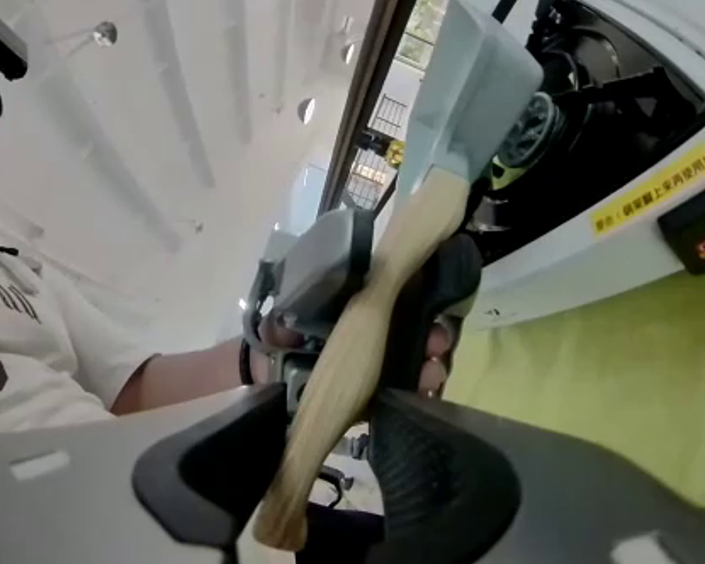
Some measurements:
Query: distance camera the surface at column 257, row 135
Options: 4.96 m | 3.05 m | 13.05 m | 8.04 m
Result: 4.96 m
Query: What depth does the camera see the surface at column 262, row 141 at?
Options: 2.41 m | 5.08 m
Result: 5.08 m
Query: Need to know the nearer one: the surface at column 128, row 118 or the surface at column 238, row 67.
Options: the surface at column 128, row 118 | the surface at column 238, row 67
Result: the surface at column 128, row 118
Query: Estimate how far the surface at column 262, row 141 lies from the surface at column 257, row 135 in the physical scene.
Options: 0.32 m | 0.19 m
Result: 0.19 m
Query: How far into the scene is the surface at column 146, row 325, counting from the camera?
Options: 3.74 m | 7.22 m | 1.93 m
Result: 3.74 m
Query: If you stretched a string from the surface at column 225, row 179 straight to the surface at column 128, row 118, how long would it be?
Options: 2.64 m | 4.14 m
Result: 2.64 m
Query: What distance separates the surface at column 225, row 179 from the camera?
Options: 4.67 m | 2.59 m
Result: 4.67 m
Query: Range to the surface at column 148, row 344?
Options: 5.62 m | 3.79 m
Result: 3.79 m
